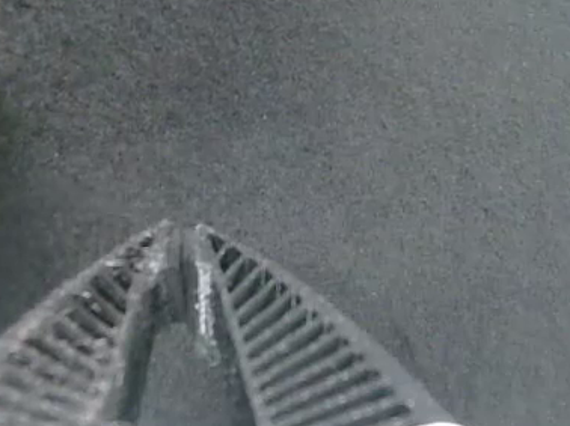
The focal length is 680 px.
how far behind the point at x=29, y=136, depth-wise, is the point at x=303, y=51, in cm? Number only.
3.9
